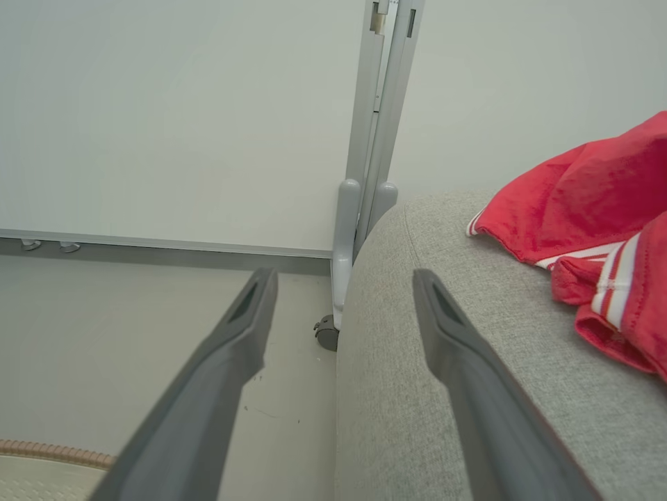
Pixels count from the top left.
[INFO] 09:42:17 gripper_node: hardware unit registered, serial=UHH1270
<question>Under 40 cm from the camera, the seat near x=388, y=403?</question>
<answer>Yes</answer>
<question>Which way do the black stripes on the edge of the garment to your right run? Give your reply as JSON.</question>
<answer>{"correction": "The stripes on the garment are white, not black", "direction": "along the edge of the fabric"}</answer>
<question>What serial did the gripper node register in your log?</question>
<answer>The registered serial is UHH1270.</answer>
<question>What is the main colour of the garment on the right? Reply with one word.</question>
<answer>Red</answer>
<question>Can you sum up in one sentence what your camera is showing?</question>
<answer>Two gripper fingers reach over the edge of a grey fabric-covered surface with a piece of clothing lying on it, beside large white panels in a metal frame standing on a pale floor.</answer>
